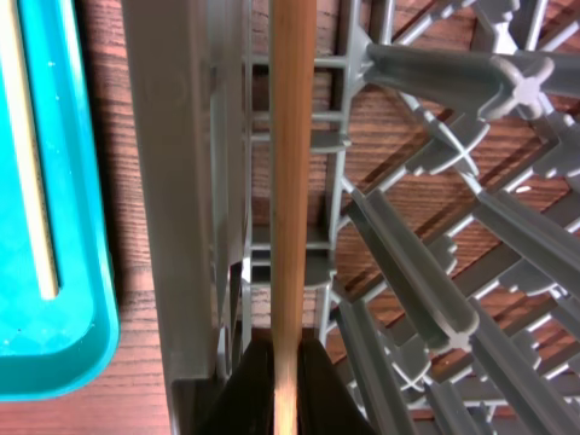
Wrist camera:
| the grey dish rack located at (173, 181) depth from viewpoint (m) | 0.06 |
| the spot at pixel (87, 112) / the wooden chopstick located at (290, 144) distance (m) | 0.10 |
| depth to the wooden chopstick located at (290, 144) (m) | 0.07 |
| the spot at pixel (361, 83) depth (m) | 0.13 |
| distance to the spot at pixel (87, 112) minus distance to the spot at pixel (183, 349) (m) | 0.07 |
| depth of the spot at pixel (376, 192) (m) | 0.15 |
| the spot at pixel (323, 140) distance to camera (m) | 0.14 |
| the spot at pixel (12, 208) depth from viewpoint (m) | 0.16 |
